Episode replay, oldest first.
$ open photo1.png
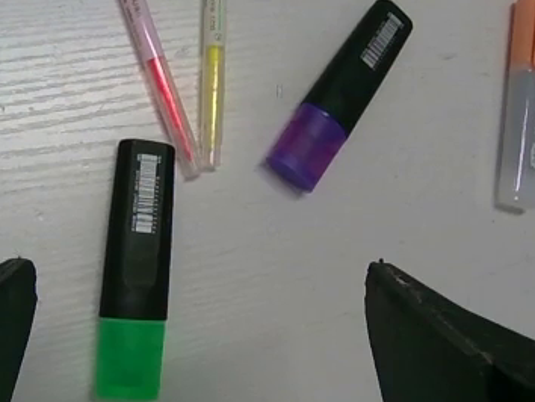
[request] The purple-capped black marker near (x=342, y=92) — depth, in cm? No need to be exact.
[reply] 28
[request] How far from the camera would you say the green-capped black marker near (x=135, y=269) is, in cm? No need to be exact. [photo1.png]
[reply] 23
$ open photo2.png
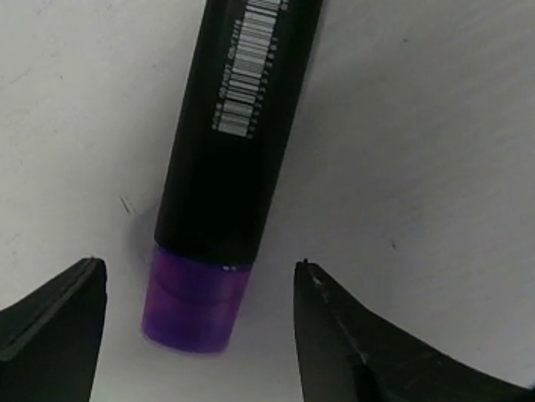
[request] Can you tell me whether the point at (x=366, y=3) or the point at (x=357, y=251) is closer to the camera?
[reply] point at (x=366, y=3)
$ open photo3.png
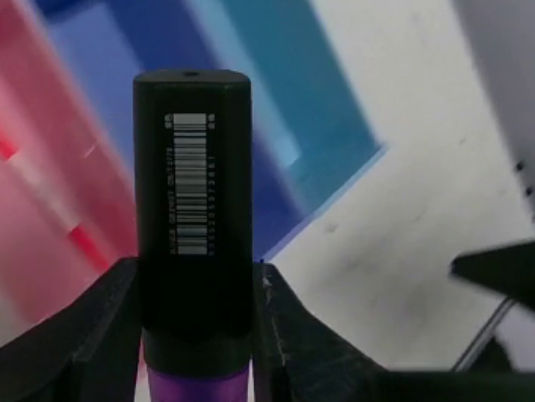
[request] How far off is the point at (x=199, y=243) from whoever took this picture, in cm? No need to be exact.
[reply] 12
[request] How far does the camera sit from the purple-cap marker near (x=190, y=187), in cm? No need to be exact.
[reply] 12
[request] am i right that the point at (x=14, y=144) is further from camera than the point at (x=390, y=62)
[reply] No
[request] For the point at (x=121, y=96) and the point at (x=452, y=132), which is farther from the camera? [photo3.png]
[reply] point at (x=452, y=132)
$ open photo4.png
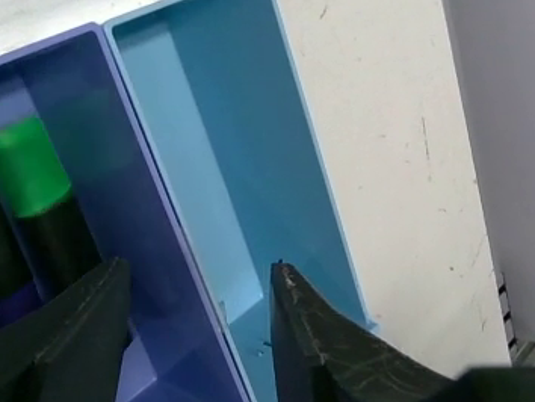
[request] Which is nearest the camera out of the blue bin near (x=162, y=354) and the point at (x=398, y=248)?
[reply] blue bin near (x=162, y=354)
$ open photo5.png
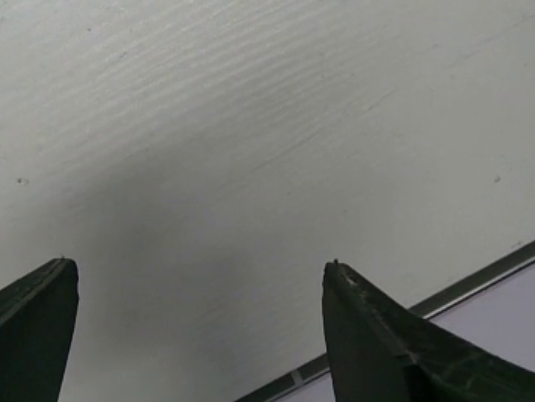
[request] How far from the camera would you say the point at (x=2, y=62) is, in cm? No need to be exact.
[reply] 20
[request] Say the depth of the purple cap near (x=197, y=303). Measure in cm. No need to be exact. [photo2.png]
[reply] 16
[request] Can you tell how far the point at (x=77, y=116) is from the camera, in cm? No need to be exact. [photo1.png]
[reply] 24
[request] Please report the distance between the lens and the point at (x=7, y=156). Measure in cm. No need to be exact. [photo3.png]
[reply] 29
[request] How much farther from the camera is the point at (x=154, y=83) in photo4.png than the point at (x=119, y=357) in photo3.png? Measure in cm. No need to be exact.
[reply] 19
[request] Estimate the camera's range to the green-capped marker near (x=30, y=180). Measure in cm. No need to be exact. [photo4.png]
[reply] 22
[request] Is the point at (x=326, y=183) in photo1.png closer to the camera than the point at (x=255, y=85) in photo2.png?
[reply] No
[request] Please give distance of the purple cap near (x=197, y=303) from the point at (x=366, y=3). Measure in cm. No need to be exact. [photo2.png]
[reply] 8
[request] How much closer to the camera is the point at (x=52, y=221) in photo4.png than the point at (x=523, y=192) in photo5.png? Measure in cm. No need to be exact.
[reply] 4
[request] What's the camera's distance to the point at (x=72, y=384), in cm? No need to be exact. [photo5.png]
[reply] 25
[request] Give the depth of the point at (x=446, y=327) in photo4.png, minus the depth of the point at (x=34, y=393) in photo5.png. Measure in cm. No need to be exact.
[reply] 35
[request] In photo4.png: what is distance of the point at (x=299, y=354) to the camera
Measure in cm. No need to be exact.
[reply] 10
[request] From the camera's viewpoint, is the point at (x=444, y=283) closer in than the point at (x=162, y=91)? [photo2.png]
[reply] No
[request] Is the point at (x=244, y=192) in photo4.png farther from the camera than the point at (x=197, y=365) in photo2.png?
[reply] Yes
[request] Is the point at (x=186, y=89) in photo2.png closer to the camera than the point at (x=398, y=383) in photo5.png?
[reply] No
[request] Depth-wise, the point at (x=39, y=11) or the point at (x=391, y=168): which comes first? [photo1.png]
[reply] point at (x=39, y=11)
